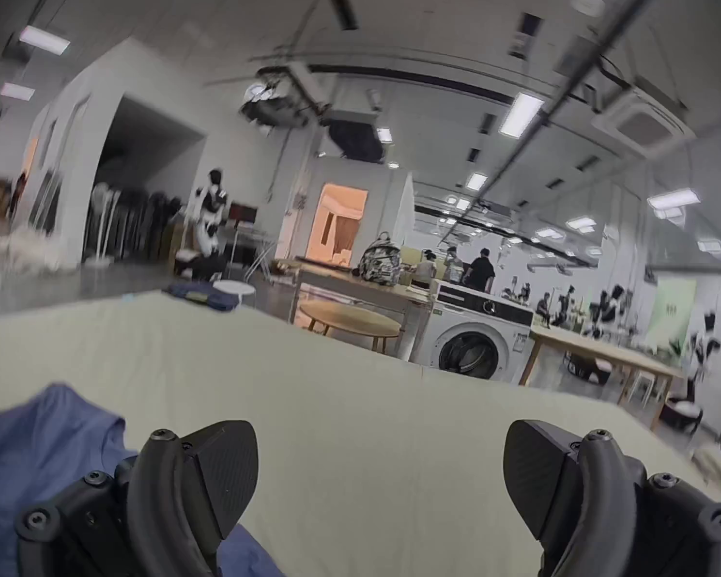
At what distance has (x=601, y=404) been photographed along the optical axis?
0.81m

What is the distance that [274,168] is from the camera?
19.821 feet

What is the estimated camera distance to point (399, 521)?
29.1 centimetres

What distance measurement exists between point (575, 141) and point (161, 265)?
30.456 ft

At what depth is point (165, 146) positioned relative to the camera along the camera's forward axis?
13.653ft

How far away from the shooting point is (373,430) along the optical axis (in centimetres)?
50.5

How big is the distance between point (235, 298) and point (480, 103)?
7072 millimetres

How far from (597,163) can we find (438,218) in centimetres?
528.7

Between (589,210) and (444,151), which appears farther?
(444,151)

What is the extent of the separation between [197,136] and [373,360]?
5.28m

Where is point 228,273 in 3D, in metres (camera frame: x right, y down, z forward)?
(-2.394, -0.280, 4.668)

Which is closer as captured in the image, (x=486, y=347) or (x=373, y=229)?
(x=486, y=347)

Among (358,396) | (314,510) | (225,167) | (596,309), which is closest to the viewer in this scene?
(314,510)

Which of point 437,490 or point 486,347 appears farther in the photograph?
point 486,347

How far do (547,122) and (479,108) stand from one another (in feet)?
10.06

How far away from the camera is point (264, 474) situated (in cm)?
32.4

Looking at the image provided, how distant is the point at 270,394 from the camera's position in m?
0.53

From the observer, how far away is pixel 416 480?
0.38 meters

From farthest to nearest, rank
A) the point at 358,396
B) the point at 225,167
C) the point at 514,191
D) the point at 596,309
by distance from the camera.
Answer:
1. the point at 514,191
2. the point at 225,167
3. the point at 596,309
4. the point at 358,396

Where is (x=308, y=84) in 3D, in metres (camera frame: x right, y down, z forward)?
(-0.897, -3.346, 3.691)

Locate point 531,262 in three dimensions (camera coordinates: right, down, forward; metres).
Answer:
(5.167, -0.823, 7.274)

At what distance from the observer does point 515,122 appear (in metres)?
3.22

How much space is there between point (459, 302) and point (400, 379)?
2.573 ft
